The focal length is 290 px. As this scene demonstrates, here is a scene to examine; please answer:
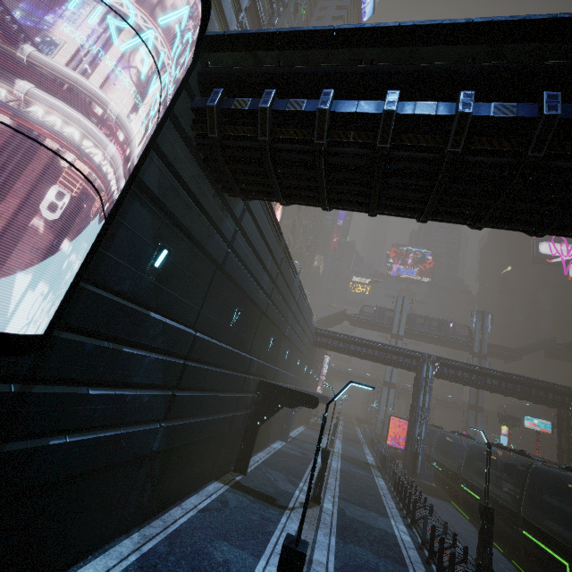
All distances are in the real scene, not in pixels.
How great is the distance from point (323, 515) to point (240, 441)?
18.4 ft

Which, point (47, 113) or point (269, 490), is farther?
point (269, 490)

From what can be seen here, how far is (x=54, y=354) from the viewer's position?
503 cm

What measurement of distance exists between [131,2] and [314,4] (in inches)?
2699

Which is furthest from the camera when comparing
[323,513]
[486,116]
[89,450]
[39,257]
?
[323,513]

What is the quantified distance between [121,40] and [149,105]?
1052 mm

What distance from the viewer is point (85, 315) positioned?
5.44m

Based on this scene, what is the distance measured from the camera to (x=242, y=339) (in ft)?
45.1

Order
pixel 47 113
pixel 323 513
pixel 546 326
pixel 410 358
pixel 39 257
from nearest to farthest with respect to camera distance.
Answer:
pixel 47 113 → pixel 39 257 → pixel 323 513 → pixel 410 358 → pixel 546 326

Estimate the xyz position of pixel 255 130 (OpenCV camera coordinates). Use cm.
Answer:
(-72, -363, 666)

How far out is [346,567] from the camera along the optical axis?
9.73 m

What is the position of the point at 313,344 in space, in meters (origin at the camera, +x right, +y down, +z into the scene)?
(3.32, 7.13, 34.81)

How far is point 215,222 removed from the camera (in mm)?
9133

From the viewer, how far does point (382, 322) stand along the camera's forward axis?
187 ft

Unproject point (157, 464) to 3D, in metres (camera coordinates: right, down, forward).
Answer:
(-4.05, 5.63, 9.03)

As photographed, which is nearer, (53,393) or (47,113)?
(47,113)

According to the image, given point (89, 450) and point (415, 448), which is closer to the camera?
point (89, 450)

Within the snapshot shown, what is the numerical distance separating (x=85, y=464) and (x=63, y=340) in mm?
3014

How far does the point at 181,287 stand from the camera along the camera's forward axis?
8461 millimetres

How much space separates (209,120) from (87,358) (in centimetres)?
591

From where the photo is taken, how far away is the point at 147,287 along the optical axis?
23.4ft

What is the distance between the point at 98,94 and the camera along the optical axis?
491 cm

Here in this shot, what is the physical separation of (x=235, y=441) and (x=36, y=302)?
13.9 m
